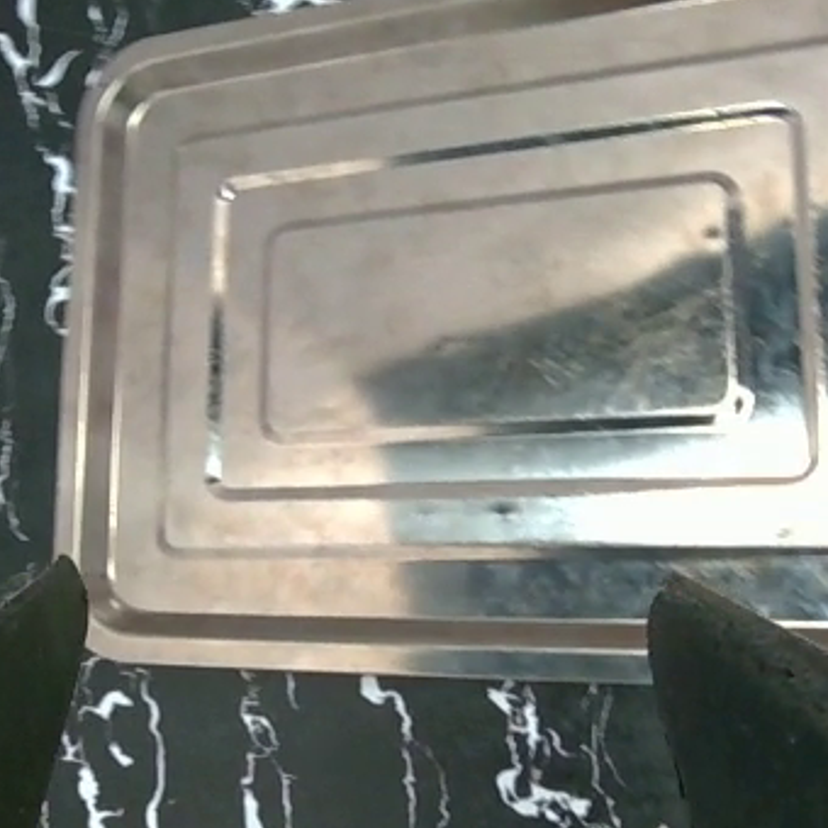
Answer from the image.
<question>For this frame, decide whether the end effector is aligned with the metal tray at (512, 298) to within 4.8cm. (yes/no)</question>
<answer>No</answer>
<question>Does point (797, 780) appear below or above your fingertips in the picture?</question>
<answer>Below</answer>
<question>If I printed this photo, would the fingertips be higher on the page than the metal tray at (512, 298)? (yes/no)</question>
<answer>No</answer>
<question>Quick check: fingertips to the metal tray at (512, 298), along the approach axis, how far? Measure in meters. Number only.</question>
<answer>0.189</answer>
